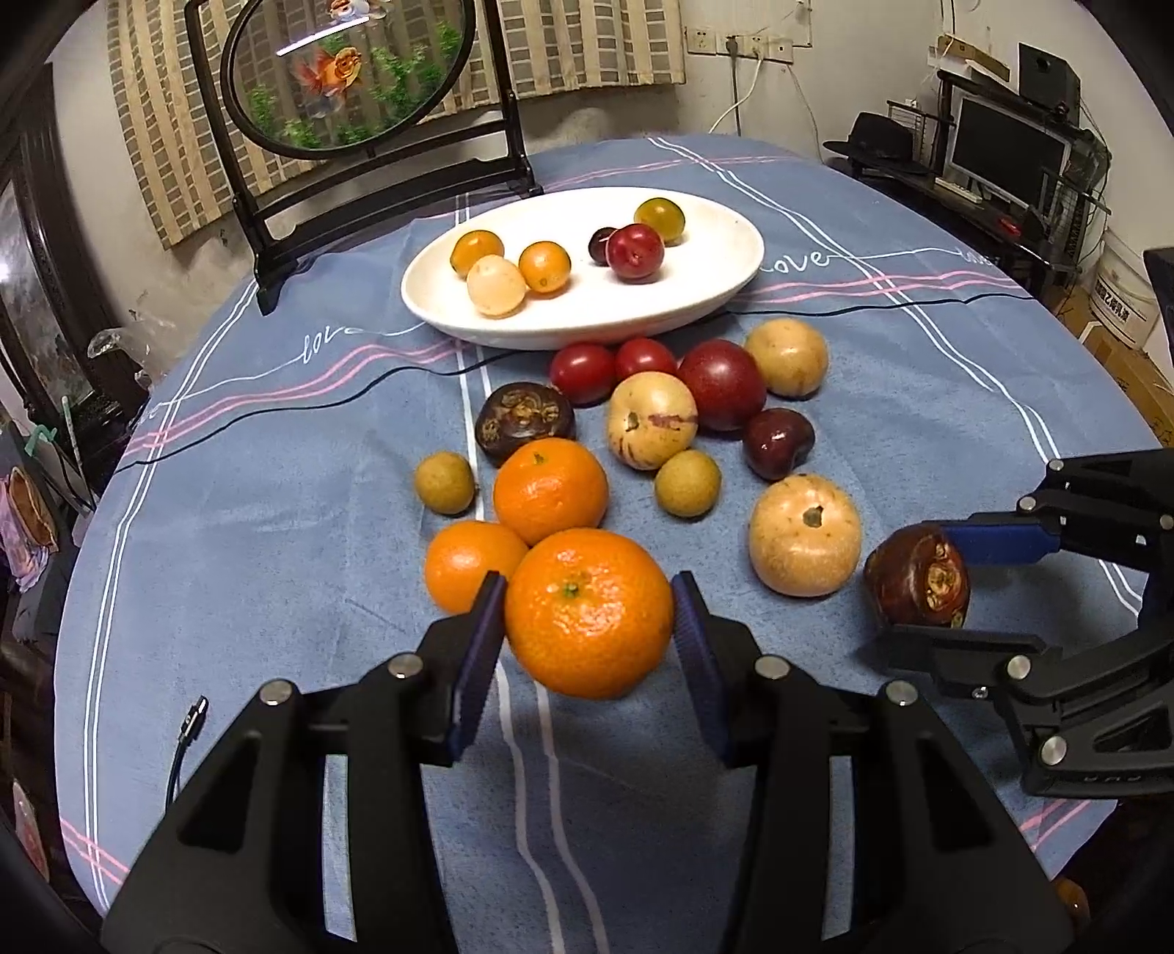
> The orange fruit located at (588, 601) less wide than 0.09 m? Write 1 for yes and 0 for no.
1
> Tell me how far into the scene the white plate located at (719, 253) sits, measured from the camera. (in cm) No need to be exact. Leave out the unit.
29
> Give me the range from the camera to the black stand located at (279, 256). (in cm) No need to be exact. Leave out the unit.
42
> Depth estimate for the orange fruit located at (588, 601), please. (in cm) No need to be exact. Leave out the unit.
10
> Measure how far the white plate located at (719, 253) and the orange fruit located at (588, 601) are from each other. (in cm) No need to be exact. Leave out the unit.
29
